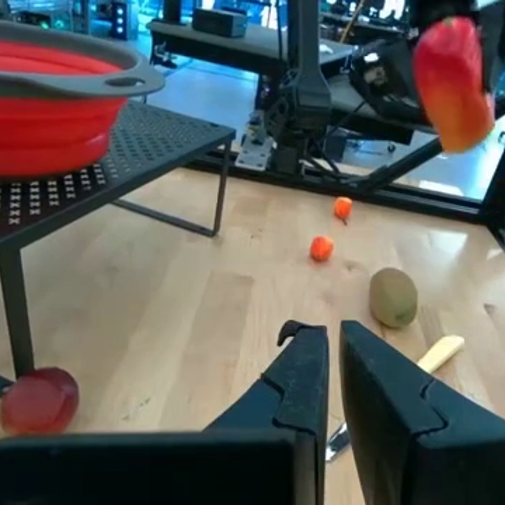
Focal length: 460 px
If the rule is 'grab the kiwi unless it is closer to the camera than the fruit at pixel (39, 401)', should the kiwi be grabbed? yes
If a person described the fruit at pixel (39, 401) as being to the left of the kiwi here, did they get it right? yes
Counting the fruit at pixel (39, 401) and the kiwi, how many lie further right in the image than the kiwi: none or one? none
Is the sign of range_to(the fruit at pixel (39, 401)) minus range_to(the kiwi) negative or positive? negative
